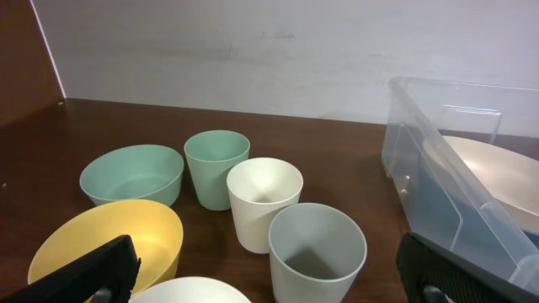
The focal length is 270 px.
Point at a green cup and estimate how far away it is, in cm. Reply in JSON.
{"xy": [216, 148], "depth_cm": 37.2}
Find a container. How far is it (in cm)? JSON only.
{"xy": [487, 114], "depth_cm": 43.2}
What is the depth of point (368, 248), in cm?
31.1
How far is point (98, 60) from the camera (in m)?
0.610
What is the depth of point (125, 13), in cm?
55.5
